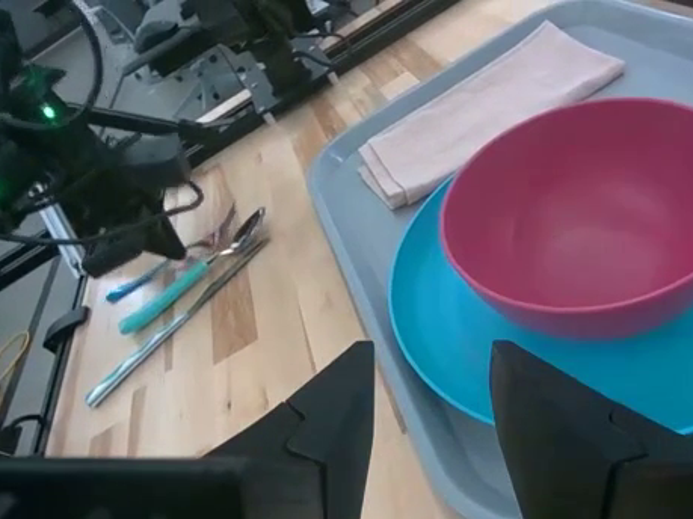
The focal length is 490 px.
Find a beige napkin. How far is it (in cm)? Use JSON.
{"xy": [550, 73], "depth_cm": 45.4}
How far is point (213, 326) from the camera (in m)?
0.45
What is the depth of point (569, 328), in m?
0.22
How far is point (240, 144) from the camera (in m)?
0.70
